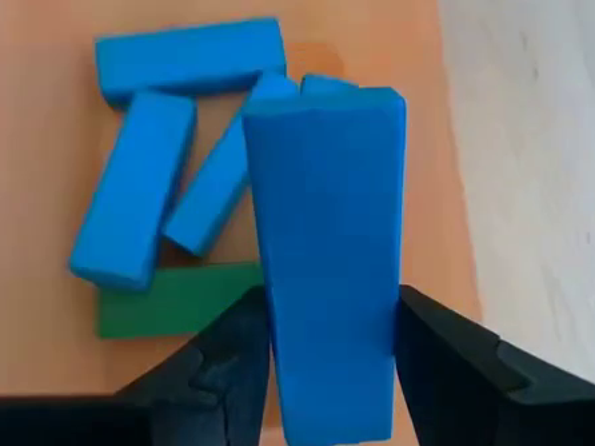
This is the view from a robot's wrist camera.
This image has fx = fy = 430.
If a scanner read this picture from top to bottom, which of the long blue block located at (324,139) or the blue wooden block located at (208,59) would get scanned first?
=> the blue wooden block
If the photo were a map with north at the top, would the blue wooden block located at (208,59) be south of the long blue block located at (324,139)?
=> no
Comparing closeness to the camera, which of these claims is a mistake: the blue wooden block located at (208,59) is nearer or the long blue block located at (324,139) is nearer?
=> the blue wooden block is nearer
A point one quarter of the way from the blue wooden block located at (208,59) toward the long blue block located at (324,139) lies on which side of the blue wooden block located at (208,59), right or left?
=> right
